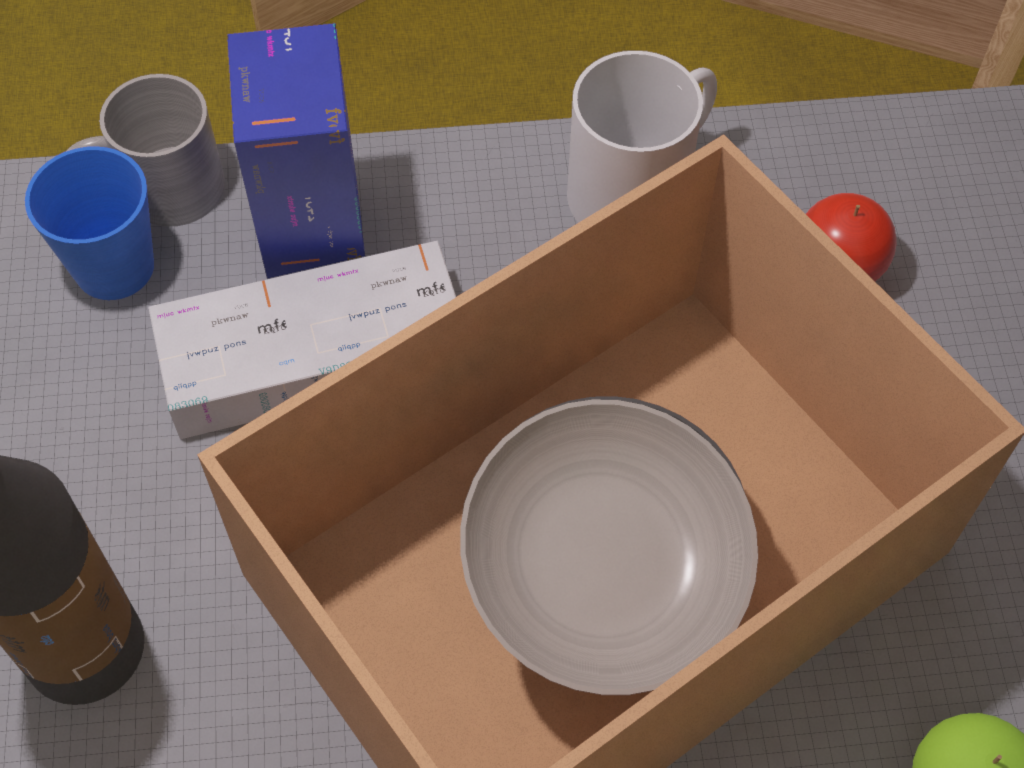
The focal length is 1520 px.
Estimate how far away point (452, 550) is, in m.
0.988
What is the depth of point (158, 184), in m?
1.075
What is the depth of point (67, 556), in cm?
79.8
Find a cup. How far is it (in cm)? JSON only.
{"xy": [93, 209], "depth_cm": 108.6}
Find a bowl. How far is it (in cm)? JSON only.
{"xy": [608, 546], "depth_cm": 91.8}
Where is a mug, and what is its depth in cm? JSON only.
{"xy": [632, 117], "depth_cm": 112.2}
